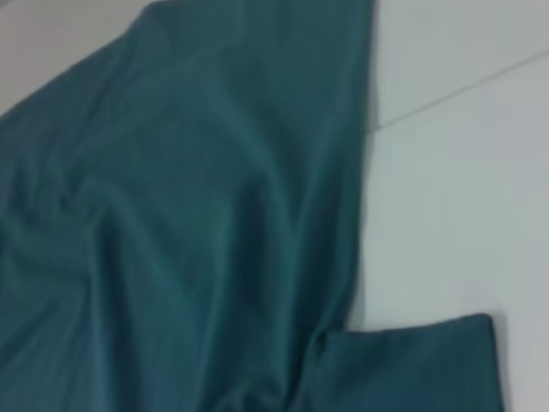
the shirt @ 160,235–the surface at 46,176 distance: 8.4 in
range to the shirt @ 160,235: 19.1 in
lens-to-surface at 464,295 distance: 12.2 in
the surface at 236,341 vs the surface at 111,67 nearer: the surface at 236,341
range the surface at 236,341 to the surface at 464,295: 4.9 in
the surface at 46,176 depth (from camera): 25.8 in
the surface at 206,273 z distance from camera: 17.0 in
